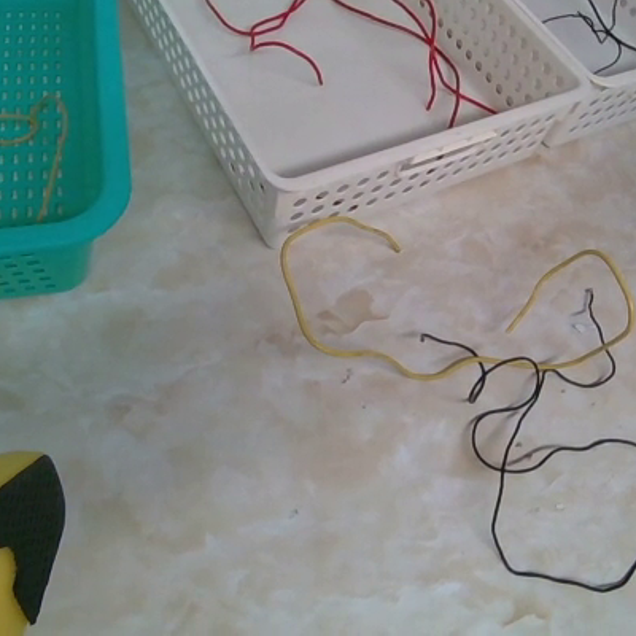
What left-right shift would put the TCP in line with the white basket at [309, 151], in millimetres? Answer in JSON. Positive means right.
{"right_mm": -34}
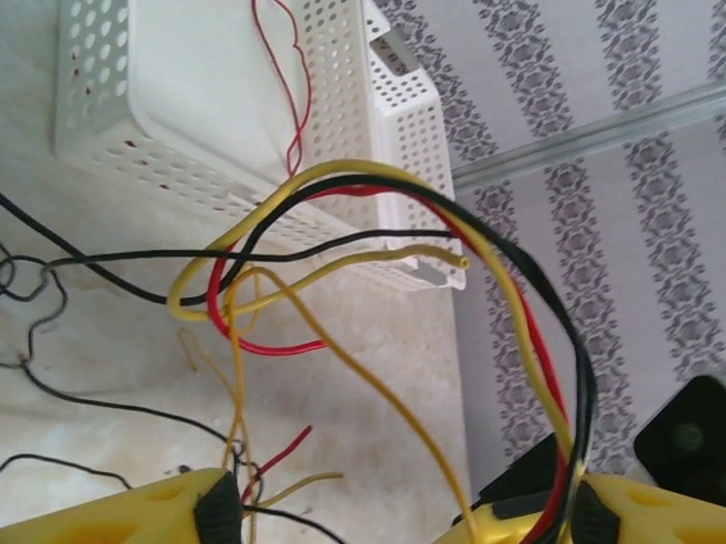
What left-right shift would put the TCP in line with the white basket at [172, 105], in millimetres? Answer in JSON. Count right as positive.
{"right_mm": -172}
